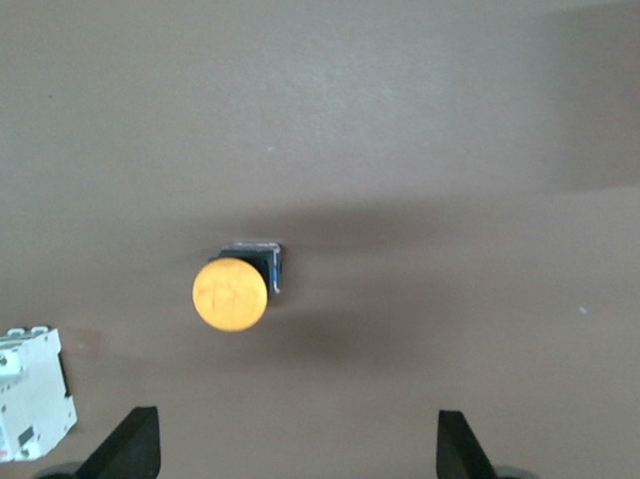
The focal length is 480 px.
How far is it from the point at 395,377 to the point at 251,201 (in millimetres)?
159

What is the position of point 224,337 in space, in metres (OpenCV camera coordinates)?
(-0.067, 0.069, 0.334)

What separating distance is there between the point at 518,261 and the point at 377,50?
16.6 centimetres

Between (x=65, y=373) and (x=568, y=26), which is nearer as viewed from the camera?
(x=568, y=26)

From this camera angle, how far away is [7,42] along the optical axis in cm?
30.8

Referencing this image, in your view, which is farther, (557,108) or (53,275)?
(53,275)

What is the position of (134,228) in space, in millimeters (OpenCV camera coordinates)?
(-125, -7, 324)

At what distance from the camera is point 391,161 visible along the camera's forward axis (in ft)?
1.013

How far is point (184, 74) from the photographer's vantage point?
0.306 metres

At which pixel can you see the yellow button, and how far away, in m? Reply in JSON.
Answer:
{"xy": [229, 294], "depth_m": 0.248}

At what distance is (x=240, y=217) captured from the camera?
320mm

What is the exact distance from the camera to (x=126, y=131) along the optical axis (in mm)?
313

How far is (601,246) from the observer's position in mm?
311

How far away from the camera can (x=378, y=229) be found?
31.6cm

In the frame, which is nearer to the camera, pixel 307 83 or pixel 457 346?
pixel 307 83

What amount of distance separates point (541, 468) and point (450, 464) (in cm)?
26.9

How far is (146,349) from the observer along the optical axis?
0.338 metres

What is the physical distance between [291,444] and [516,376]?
17.0 cm
